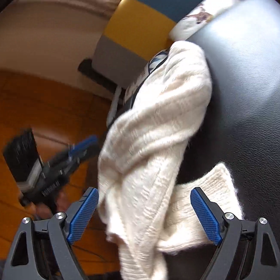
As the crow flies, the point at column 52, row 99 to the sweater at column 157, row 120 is 162cm.
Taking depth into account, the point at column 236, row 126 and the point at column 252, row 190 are 8cm apart.
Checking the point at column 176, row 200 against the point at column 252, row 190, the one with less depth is the point at column 252, row 190.
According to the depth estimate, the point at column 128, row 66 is 98cm from the camera.
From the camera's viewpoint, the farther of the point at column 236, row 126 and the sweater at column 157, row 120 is the sweater at column 157, row 120.
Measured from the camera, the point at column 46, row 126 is 115cm away.
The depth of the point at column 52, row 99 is 129cm.
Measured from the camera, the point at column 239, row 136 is 12cm away.
